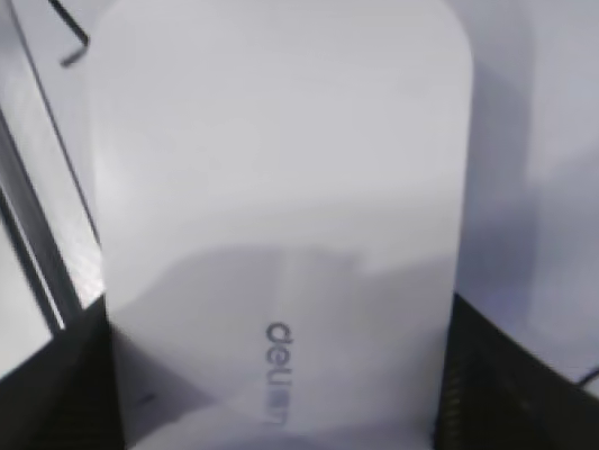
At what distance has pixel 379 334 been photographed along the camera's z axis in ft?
0.32

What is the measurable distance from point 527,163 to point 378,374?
60mm

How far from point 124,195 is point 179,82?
0.067 ft

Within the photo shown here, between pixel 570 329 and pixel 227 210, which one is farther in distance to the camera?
pixel 570 329

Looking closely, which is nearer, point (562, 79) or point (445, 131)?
point (445, 131)

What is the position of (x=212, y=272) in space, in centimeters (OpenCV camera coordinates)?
(-1.5, 0.8, 9.4)

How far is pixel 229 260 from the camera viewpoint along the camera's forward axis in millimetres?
93

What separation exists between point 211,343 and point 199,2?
0.186 feet

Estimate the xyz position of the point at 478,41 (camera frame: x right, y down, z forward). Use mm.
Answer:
(37, -38, 116)

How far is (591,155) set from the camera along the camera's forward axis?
0.406ft

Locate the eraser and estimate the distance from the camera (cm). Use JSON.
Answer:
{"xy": [280, 180], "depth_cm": 8.9}

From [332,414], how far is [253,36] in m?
0.07

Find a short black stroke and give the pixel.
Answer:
(63, 16)

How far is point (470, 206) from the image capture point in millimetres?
129

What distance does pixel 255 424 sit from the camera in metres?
0.10

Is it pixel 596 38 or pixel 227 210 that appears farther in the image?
pixel 596 38

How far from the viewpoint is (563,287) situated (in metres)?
0.14

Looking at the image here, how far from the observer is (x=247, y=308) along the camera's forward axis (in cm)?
9.6

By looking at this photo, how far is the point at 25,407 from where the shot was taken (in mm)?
74
